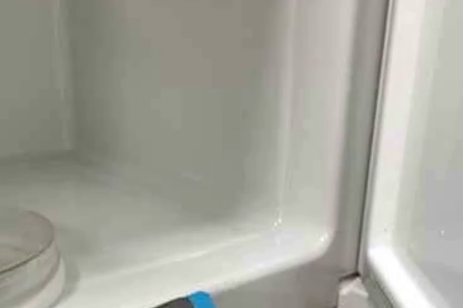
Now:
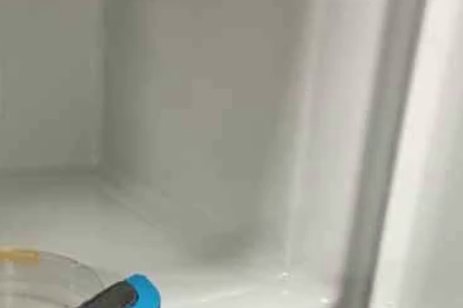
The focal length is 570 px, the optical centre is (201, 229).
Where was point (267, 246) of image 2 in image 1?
[257, 200]
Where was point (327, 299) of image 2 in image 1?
[323, 238]
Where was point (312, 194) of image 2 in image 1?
[299, 142]
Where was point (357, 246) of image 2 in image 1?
[346, 185]
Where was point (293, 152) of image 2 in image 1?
[277, 105]
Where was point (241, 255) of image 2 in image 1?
[232, 212]
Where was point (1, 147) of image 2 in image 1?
out of view
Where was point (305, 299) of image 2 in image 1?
[300, 242]
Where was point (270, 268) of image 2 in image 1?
[262, 220]
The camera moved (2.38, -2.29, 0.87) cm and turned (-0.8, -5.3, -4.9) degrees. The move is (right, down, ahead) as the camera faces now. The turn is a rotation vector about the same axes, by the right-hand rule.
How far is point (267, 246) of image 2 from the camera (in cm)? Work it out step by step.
In image 1: (257, 200)
Lens distortion: small
Without the rotation = (257, 200) rotated by (0.8, 5.3, 4.9) degrees = (314, 199)
Shift in x = 314 - 267 = 47 px
Pixels from centre = 314 - 201 = 113 px
Depth = (focal length * move right - pixels from centre * move ahead) / shift = (570 * 2.38 - 113 * 0.87) / 47 = (1356.6 - 98.31) / 47 = 1258.29 / 47 = 26.8 cm
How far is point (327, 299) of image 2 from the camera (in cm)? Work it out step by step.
In image 1: (323, 238)
Lens distortion: small
Without the rotation = (323, 238) rotated by (0.8, 5.3, 4.9) degrees = (378, 243)
Shift in y = 243 - 299 = -56 px
Pixels from centre = 243 - 229 = 14 px
Depth = (focal length * move down - pixels from centre * move ahead) / shift = (570 * (-2.29) - 14 * 0.87) / (-56) = (-1305.3 - 12.18) / (-56) = -1317.48 / (-56) = 23.5 cm
